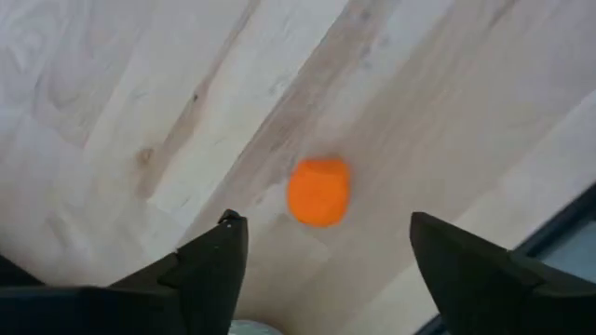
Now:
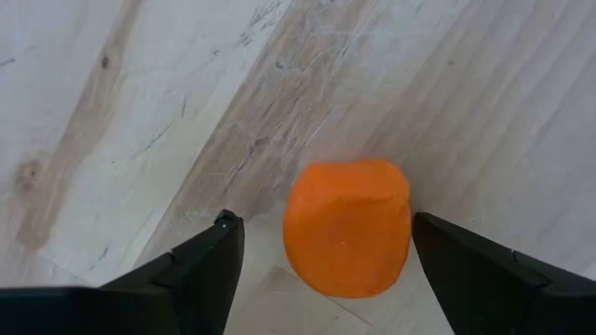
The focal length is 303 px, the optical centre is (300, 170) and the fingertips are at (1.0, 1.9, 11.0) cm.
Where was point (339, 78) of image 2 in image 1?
[320, 114]
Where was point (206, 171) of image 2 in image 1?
[247, 158]
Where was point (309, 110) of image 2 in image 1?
[304, 130]
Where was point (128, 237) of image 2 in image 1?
[200, 193]
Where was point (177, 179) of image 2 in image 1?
[230, 162]
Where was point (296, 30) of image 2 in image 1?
[300, 87]
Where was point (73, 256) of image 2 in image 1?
[167, 203]
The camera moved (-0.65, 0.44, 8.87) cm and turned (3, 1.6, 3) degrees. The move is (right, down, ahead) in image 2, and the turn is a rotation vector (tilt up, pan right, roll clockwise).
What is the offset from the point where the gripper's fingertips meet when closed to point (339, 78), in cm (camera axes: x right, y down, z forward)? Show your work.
Match in image 1: (320, 114)
Lens distortion: small
Corrected for the turn = (320, 114) rotated by (-3, -1.6, -3) degrees = (309, 130)
Disparity in y = 130 - 78 = 52 px
Pixels from centre = 130 - 170 = -40 px
Depth = (focal length × move down - pixels from centre × move ahead) / disparity = (303 × 0.44 - (-40) × 8.87) / 52 = (133.32 - (-354.8)) / 52 = 488.12 / 52 = 9.4 cm
Right of the camera = (x - centre x) × depth / focal length = (339 - 300) × 9.4 / 303 = 1.2 cm
Down from the camera = (y - centre y) × depth / focal length = (78 - 170) × 9.4 / 303 = -2.9 cm
From the fingertips = (right, down, depth) - fingertips = (1.2, -2.9, 9.4) - (1.0, 1.9, 11.0) = (0.2, -4.8, -1.6) cm
Is that point where the fingertips would close? no
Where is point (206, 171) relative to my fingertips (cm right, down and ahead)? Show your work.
Match in image 1: (247, 158)
Lens distortion: small
Corrected for the turn = (247, 158) rotated by (-3, -1.6, -3) degrees = (238, 177)
Disparity in x = 238 - 206 = 32 px
Pixels from centre = 238 - 300 = -62 px
Depth = (focal length × move right - pixels from centre × move ahead) / disparity = (303 × (-0.65) - (-62) × 8.87) / 32 = (-196.95 - (-549.94)) / 32 = 352.99 / 32 = 11.0 cm
Right of the camera = (x - centre x) × depth / focal length = (206 - 300) × 11.0 / 303 = -3.4 cm
Down from the camera = (y - centre y) × depth / focal length = (171 - 170) × 11.0 / 303 = 0.0 cm
From the fingertips = (right, down, depth) - fingertips = (-3.4, 0.0, 11.0) - (1.0, 1.9, 11.0) = (-4.4, -1.9, 0.0) cm
Is that point where the fingertips would close? maybe
